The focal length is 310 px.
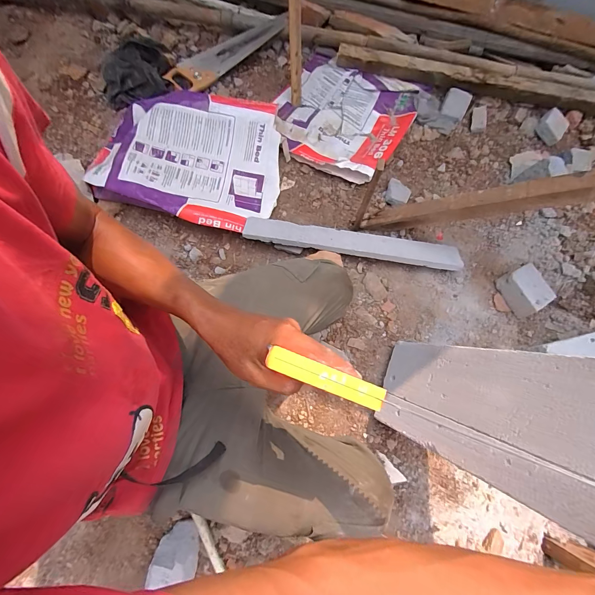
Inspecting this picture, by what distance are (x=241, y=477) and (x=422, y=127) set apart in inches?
42.63

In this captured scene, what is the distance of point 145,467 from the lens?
406 mm

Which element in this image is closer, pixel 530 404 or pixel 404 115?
pixel 530 404

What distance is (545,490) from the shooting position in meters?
0.37

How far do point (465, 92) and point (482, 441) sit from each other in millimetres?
1035

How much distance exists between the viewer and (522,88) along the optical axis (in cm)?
95.3

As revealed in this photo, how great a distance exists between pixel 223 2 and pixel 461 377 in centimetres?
136.1

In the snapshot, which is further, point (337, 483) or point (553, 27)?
point (553, 27)

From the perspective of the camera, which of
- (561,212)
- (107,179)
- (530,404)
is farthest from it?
(561,212)

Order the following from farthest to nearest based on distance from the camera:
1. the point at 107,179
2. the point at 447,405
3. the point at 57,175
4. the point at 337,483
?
the point at 107,179 > the point at 447,405 > the point at 337,483 > the point at 57,175

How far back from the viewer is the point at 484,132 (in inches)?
38.82

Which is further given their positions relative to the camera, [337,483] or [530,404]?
[337,483]

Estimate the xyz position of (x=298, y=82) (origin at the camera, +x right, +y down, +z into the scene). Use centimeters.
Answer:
(0.4, -66.2, 96.0)

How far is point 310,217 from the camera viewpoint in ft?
3.02

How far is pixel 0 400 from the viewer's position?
0.18 meters

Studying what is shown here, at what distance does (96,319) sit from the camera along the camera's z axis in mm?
288

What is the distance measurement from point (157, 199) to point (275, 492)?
0.75 m

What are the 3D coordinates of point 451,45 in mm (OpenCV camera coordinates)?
(493, -806, 995)

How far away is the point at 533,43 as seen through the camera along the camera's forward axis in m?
0.98

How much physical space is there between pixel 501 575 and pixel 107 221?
0.53 meters

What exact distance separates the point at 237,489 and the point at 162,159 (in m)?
0.85

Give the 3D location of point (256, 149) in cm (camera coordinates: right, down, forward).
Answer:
(-12.1, -44.1, 93.1)

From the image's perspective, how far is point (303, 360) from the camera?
293 millimetres
